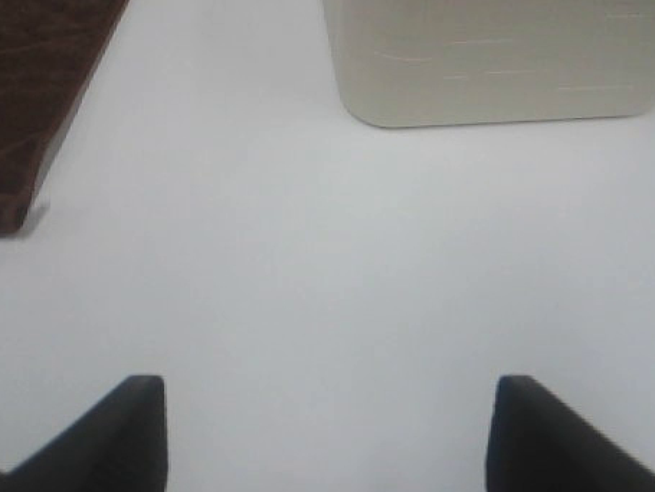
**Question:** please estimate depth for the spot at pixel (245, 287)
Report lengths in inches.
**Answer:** 13.7 in

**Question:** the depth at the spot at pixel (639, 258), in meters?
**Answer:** 0.378 m

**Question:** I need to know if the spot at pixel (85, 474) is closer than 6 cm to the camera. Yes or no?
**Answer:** no

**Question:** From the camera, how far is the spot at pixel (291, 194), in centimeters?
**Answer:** 38.5 cm

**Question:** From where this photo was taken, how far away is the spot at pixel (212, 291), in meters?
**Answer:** 0.346 m

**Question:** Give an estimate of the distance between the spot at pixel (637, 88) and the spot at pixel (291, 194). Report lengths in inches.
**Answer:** 7.8 in

